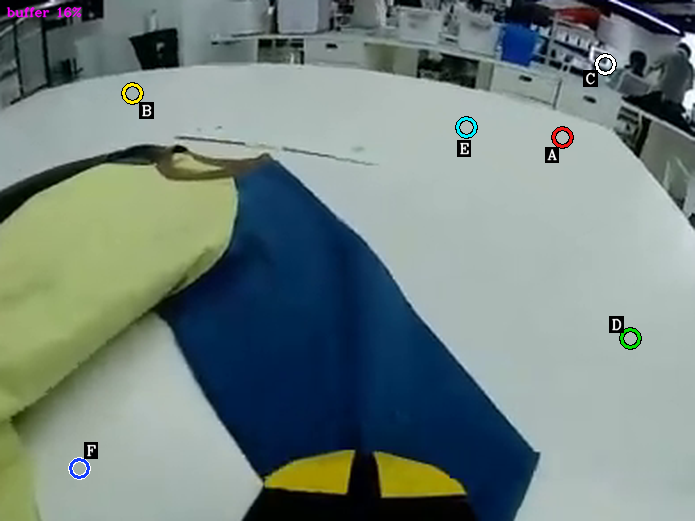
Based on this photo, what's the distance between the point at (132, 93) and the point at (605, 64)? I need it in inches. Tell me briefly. roughly 211.0 inches
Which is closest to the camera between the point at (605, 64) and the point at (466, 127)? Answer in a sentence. The point at (466, 127) is closer.
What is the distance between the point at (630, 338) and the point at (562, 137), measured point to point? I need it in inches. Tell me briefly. About 19.9 inches, straight-line.
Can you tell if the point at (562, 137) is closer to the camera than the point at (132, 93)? Yes
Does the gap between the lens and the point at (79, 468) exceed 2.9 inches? Yes
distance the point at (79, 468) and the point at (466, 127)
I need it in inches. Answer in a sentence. It comes to 23.7 inches.
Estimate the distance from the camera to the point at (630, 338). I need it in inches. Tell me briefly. Maybe 8.0 inches.
